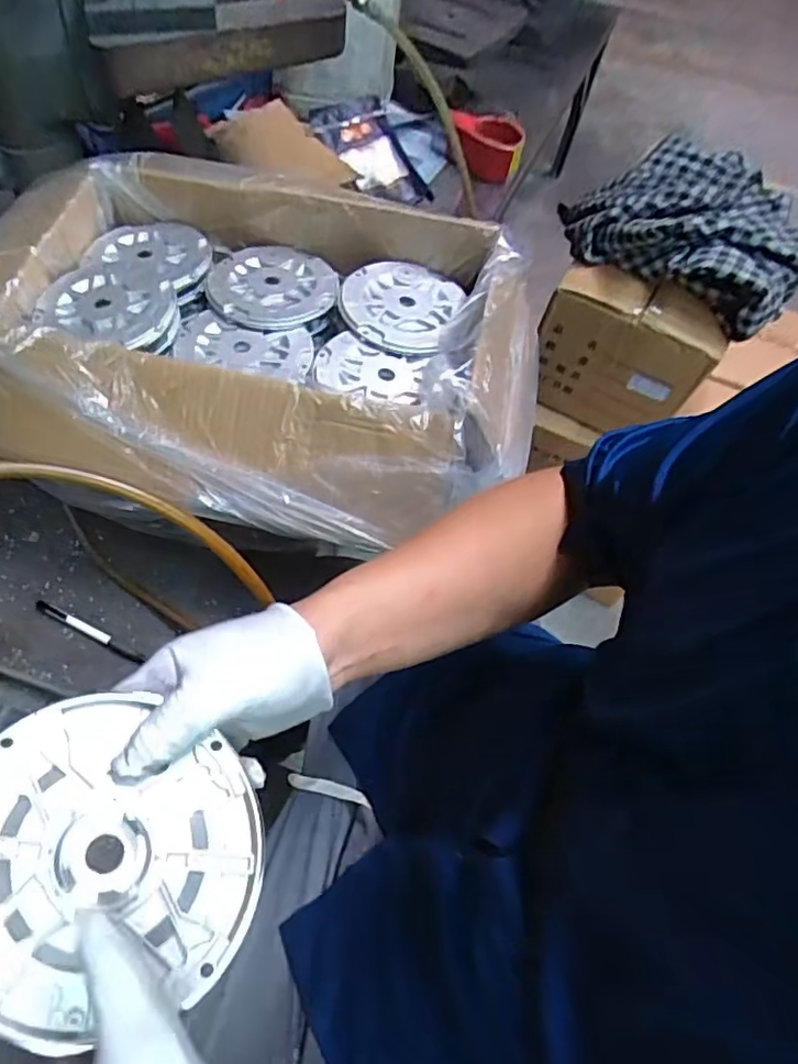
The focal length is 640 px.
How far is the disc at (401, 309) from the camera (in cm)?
65.7
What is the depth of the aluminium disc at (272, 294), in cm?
67.5
